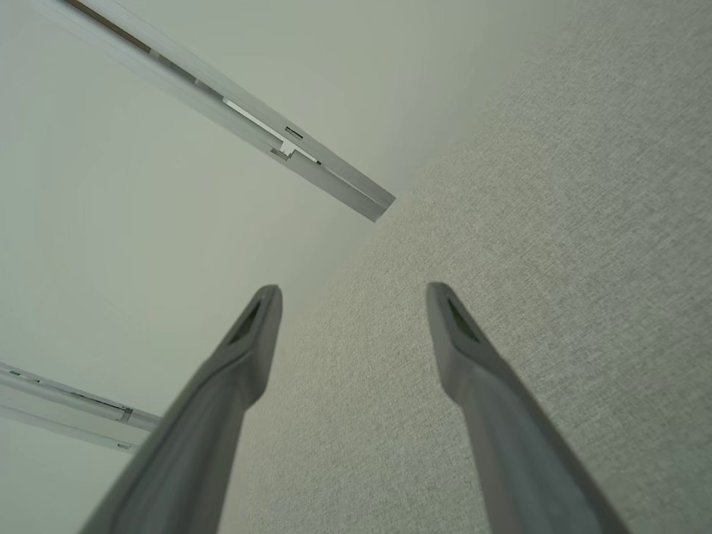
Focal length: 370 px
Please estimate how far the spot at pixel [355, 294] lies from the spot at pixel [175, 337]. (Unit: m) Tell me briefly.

That's roughly 0.769 metres.

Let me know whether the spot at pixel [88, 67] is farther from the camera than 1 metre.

no

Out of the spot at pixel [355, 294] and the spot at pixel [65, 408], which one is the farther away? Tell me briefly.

The more distant is the spot at pixel [65, 408].

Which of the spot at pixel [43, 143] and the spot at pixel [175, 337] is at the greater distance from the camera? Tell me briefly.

The more distant is the spot at pixel [175, 337].

